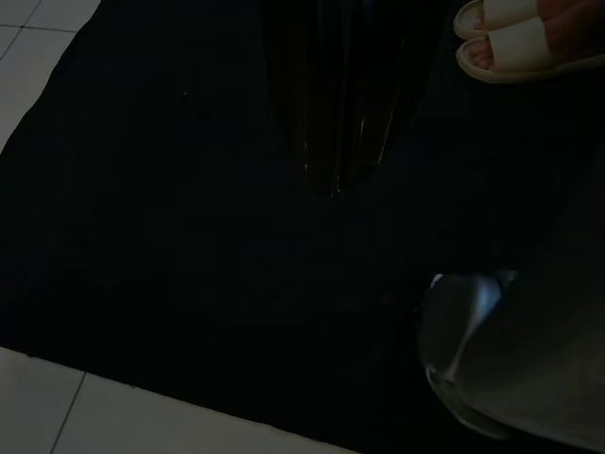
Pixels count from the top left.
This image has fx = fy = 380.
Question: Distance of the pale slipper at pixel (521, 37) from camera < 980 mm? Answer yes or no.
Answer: yes

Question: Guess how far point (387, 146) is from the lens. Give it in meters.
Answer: 0.078 m

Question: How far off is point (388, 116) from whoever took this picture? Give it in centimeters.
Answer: 7.2 cm

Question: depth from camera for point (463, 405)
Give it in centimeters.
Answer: 23.7 cm

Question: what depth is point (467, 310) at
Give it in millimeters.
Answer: 234 mm

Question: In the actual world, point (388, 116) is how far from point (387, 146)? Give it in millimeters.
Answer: 8 mm

